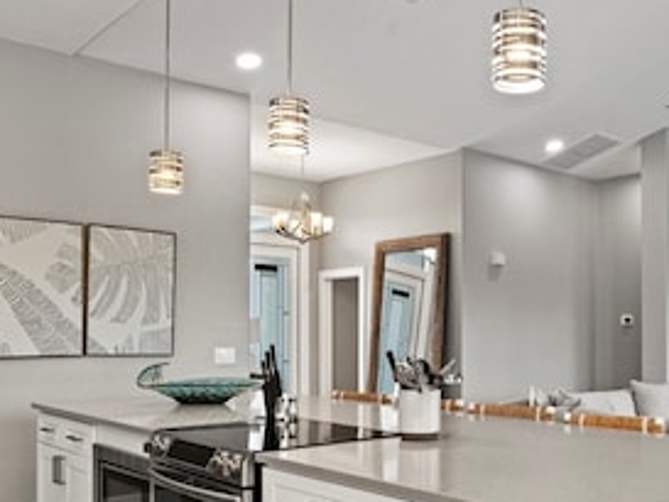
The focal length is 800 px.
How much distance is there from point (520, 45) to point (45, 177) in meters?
4.05

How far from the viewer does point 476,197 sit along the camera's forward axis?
307 inches

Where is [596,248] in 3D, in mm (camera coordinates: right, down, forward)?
(3079, -42, 9027)

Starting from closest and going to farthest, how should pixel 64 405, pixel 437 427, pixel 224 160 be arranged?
pixel 437 427 < pixel 64 405 < pixel 224 160

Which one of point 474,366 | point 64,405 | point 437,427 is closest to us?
point 437,427

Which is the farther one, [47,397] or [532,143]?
[532,143]

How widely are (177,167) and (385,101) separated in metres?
2.71

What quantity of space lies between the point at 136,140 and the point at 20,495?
8.15 ft

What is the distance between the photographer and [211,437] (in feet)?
9.56

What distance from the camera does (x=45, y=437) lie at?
4318 millimetres

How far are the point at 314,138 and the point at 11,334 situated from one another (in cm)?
331

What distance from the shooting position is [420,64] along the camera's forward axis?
593cm

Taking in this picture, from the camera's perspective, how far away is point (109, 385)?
571 centimetres

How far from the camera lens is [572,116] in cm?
706

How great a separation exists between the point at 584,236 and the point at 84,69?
5533mm

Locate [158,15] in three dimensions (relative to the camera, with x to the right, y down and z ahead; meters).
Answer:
(-1.00, -1.38, 5.21)

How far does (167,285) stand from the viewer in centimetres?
599

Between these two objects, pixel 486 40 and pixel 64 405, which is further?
pixel 486 40

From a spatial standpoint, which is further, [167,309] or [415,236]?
[415,236]

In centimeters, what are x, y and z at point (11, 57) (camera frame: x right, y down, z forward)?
(-196, -118, 561)

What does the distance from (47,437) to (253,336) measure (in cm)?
113

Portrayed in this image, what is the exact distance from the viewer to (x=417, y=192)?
8.21 meters

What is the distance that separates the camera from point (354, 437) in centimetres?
282
